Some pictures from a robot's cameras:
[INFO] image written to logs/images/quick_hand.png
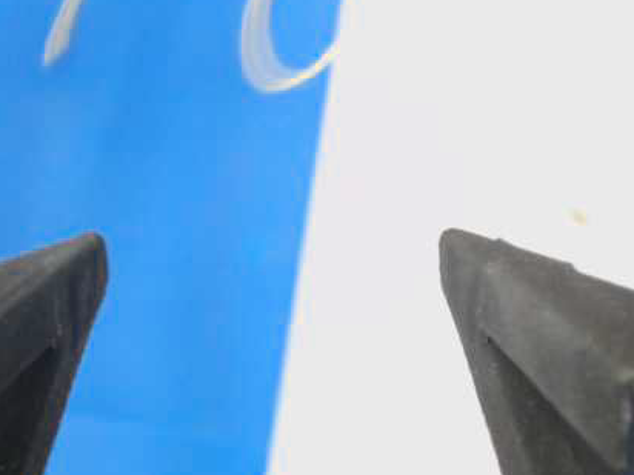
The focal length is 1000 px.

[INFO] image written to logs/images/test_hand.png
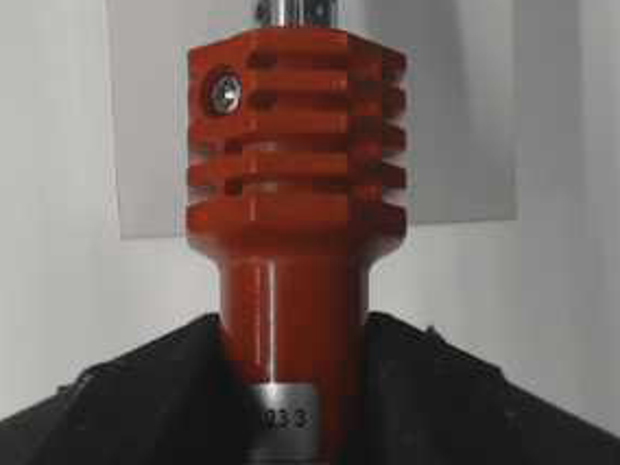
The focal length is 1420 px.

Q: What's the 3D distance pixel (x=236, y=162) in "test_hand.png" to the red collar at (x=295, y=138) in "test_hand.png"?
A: 0.7 cm
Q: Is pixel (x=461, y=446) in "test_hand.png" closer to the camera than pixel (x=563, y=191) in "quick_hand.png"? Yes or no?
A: yes
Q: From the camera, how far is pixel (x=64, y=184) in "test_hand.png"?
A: 20.8 cm
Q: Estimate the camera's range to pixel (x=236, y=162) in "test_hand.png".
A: 15.1 cm
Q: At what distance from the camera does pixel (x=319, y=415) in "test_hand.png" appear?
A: 14.8 cm
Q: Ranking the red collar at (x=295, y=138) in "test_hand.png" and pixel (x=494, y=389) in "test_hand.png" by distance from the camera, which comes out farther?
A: the red collar at (x=295, y=138) in "test_hand.png"
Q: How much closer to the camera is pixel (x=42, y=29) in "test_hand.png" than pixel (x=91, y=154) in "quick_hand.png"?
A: 22.4 cm
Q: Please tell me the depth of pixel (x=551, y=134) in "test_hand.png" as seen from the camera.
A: 21.3 cm
